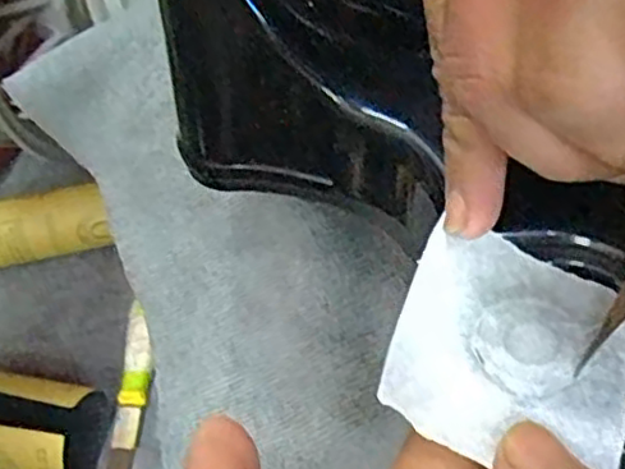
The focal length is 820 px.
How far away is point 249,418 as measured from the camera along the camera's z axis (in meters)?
0.287

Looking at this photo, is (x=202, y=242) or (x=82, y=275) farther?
(x=82, y=275)

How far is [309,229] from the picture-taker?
28.1 cm

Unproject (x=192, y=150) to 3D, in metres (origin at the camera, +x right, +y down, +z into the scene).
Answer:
(-0.035, -0.025, 0.240)

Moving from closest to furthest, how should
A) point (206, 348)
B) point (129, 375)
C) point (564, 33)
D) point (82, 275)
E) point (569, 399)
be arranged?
point (564, 33) → point (569, 399) → point (206, 348) → point (129, 375) → point (82, 275)

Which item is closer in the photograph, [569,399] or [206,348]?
[569,399]

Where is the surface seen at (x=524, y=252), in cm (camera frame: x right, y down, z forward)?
(4.8, 0.4, 18.8)

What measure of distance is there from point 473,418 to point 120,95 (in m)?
0.210

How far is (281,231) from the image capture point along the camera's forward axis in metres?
0.285

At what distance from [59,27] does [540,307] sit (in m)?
0.690

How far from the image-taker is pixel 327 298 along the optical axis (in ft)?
0.913

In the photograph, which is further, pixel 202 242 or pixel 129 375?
pixel 129 375

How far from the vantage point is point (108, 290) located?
79.8cm

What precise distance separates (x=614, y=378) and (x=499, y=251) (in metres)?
0.036

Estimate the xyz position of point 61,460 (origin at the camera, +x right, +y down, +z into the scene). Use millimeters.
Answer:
(-191, 172, 625)

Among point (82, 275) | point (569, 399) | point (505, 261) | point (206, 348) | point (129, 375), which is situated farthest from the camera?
point (82, 275)

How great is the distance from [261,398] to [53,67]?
159 mm

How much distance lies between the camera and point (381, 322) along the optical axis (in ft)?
0.920

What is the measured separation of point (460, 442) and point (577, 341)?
1.33 inches

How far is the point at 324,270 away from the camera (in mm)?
280

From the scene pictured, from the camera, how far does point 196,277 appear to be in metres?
0.310

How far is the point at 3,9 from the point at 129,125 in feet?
1.499

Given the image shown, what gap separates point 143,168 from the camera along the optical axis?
323mm
